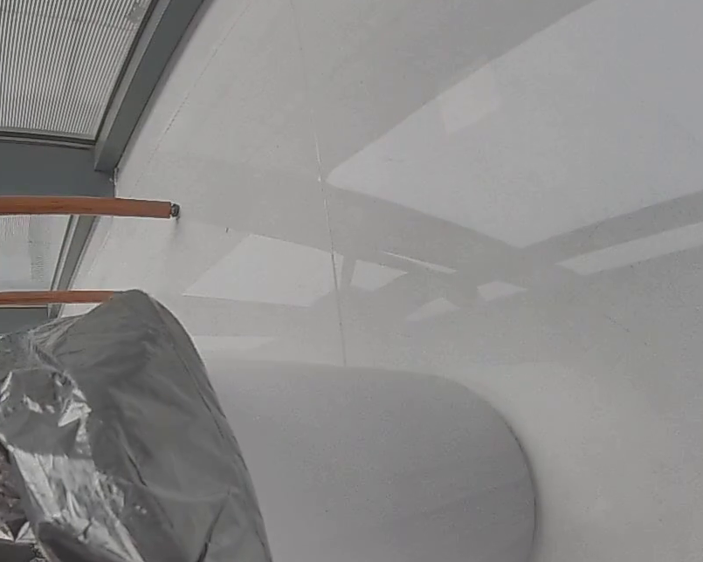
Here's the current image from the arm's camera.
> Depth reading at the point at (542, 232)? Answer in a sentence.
It's 26.3 cm away.
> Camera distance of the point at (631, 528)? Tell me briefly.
Roughly 19.7 cm.
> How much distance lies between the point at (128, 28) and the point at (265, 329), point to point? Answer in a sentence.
It's about 67.8 cm.
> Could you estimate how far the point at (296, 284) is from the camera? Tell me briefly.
43.5 cm from the camera.
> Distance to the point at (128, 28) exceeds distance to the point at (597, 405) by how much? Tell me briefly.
53.6 cm farther.
